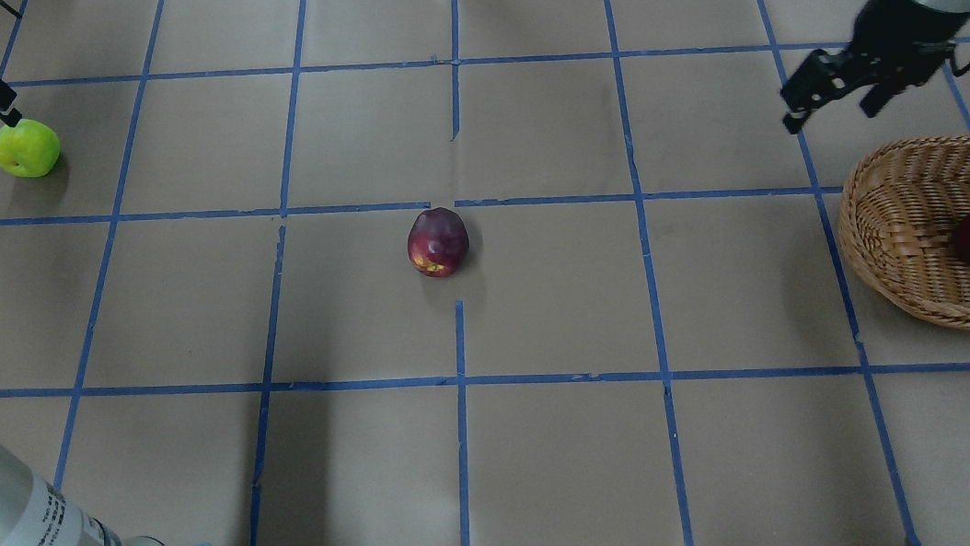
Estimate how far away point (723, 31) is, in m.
0.980
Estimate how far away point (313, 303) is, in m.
0.836
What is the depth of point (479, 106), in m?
0.945
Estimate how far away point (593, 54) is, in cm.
97.6
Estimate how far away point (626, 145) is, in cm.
90.7
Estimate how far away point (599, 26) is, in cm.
99.2
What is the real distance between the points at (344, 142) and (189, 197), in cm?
23.2
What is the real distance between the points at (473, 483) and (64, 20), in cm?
96.5
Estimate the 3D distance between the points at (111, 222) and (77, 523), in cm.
54.3
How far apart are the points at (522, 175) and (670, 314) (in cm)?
26.7
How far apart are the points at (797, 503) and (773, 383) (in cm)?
13.0
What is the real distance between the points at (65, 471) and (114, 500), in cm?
7.4
